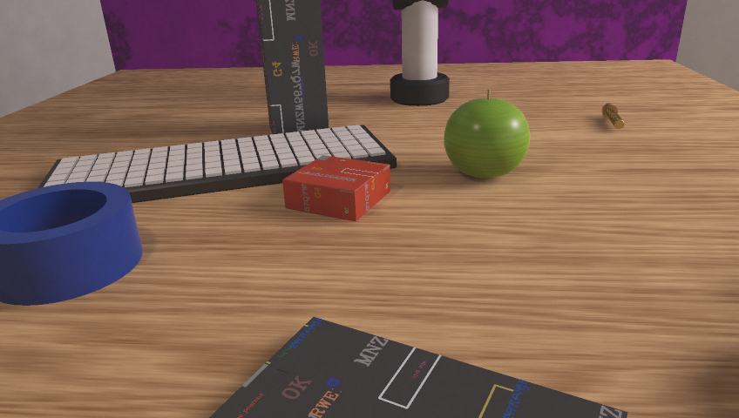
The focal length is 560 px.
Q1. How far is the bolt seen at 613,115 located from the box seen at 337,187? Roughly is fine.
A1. 41 cm

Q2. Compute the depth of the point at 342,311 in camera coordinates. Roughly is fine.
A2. 37 cm

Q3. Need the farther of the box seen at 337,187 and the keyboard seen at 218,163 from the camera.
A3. the keyboard

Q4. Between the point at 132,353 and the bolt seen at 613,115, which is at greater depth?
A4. the bolt seen at 613,115

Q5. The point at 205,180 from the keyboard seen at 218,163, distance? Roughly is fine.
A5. 4 cm

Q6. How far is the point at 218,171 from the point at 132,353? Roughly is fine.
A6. 26 cm

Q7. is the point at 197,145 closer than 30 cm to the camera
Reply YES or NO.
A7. NO

